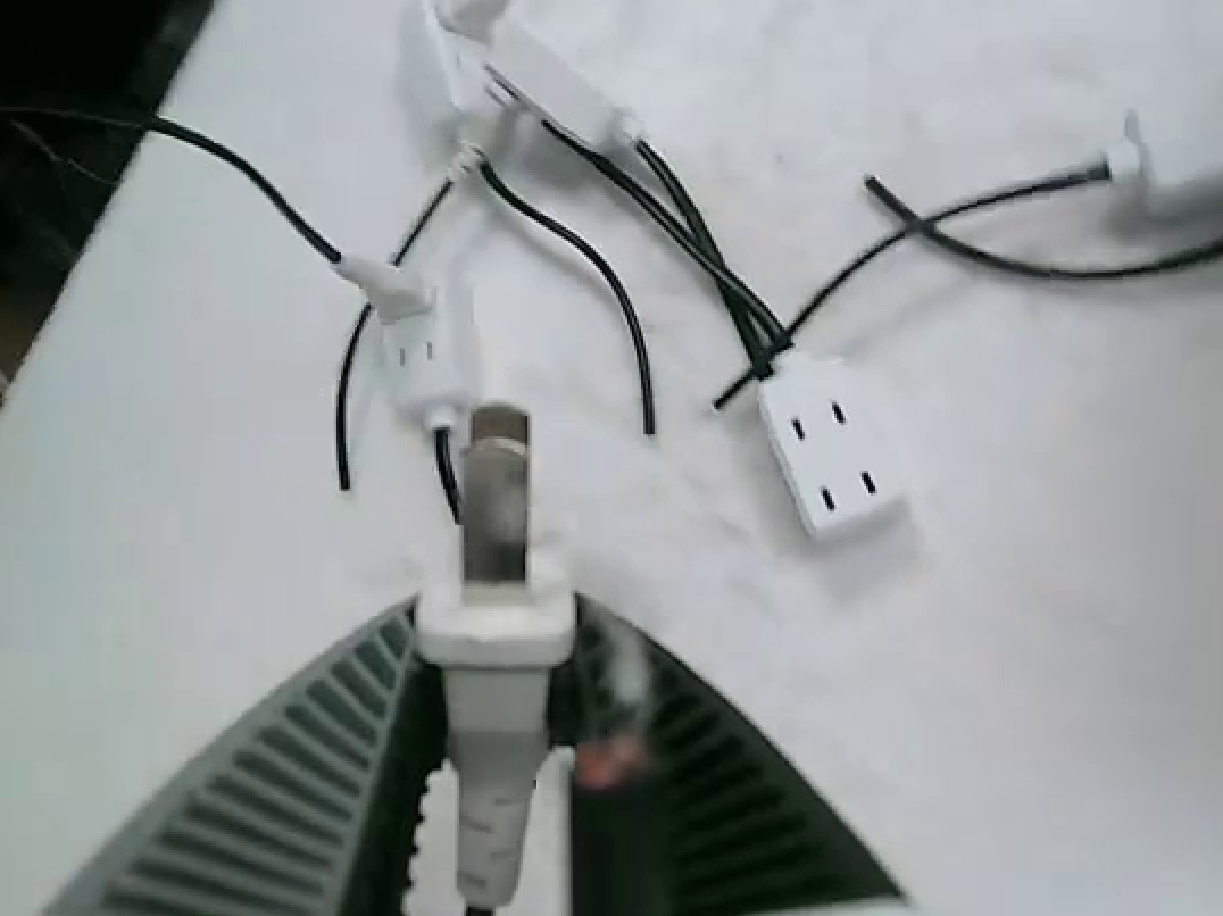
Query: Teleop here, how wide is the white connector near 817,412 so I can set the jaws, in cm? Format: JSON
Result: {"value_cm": 2.9}
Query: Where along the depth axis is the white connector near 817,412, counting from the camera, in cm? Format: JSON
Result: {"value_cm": 31.1}
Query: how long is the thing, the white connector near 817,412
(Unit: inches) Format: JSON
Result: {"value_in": 2.3}
